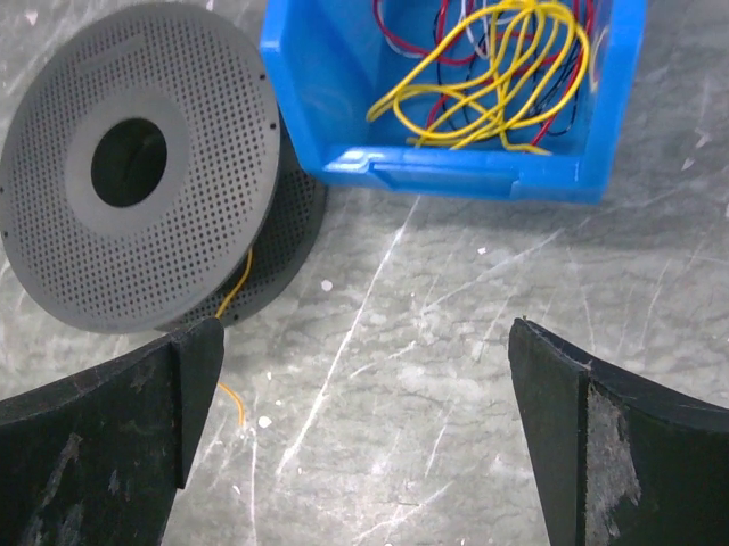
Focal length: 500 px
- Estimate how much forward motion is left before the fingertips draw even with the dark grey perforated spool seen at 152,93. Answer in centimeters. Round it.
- Something like 18 centimeters.
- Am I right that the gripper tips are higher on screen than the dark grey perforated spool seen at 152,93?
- No.
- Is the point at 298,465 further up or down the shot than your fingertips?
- In the shot, the point at 298,465 appears further down.
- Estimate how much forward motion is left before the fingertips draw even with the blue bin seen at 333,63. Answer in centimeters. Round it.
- Something like 17 centimeters.
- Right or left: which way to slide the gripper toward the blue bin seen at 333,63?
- Should be left.
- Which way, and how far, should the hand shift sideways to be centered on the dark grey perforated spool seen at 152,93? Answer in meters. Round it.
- It's 0.13 meters to the left.
